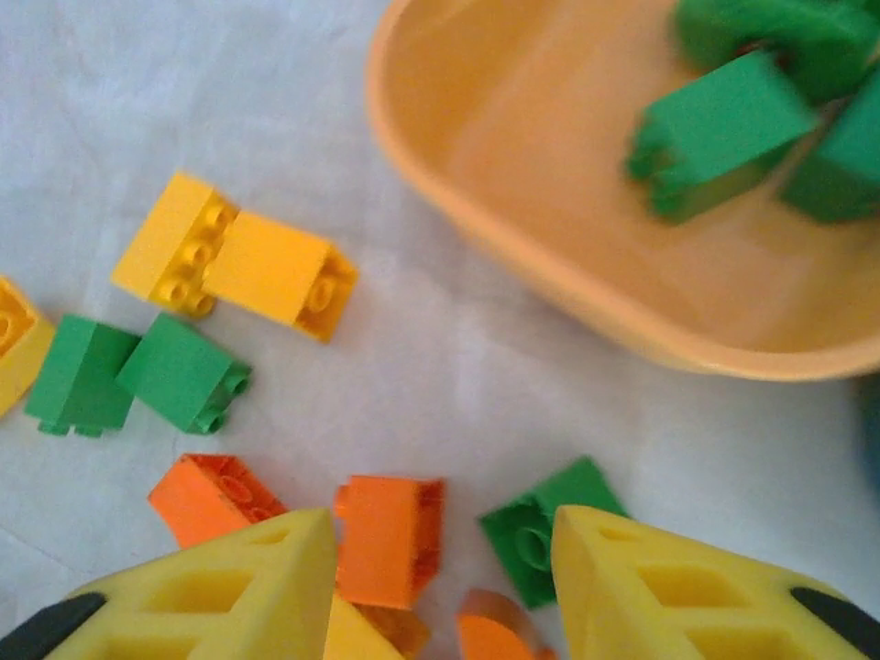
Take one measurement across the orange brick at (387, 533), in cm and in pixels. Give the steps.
True size ≈ 3.3 cm
Edges: (384, 607), (391, 477)
Size in the image = √((391 − 384)² + (607 − 477)²) = 130 px
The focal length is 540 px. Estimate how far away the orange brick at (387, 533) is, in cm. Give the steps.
Distance from the camera = focal length × true size / size in the image = 540 × 3.3 / 130 = 13.7 cm
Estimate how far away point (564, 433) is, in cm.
18.4
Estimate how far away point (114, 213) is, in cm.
24.0
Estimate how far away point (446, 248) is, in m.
0.208
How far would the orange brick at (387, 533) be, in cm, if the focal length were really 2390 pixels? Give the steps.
Distance from the camera = focal length × true size / size in the image = 2390 × 3.3 / 130 = 60.7 cm
